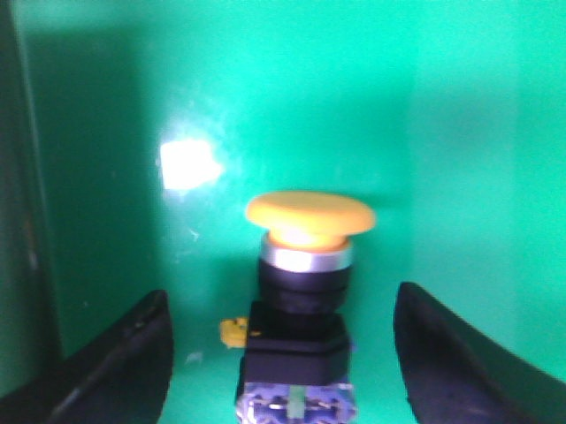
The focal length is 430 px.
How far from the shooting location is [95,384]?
0.072 m

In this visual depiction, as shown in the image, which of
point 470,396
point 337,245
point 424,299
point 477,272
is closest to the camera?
point 470,396

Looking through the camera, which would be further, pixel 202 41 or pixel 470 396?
pixel 202 41

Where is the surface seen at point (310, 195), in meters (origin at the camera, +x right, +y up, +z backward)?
(0.010, 0.002, -0.139)

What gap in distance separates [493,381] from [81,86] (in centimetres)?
13.2

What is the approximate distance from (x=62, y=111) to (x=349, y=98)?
90mm

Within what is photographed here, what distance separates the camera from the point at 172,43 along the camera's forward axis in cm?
13.6

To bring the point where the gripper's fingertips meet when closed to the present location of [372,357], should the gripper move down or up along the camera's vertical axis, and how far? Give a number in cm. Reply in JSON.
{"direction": "down", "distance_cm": 2.2}

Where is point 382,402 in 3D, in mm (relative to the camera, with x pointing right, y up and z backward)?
(36, -71, -155)

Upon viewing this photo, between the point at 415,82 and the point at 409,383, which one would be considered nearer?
the point at 409,383

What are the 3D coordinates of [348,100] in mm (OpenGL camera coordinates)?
(22, 33, -142)

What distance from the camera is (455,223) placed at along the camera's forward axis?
0.148m

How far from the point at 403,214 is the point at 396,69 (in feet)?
0.156

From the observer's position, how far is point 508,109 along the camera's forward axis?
0.145 meters

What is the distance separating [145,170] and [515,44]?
0.126 meters

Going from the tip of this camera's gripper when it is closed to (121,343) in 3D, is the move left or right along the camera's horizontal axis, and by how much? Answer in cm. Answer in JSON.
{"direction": "left", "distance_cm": 3.4}

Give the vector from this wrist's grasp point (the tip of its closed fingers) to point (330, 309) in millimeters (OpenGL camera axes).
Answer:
(12, 0, -14)

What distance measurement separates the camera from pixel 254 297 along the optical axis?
0.147 meters

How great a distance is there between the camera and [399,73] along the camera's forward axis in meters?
0.141

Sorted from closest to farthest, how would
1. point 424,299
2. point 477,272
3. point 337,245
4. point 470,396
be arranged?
1. point 470,396
2. point 424,299
3. point 337,245
4. point 477,272

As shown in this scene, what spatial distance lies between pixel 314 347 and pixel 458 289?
0.192ft

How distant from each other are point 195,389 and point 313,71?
0.372 feet

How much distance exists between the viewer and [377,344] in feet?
0.499

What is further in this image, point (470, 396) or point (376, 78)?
point (376, 78)

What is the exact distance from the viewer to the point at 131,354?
86mm

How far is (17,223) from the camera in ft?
0.355

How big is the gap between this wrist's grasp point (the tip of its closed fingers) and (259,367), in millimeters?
22
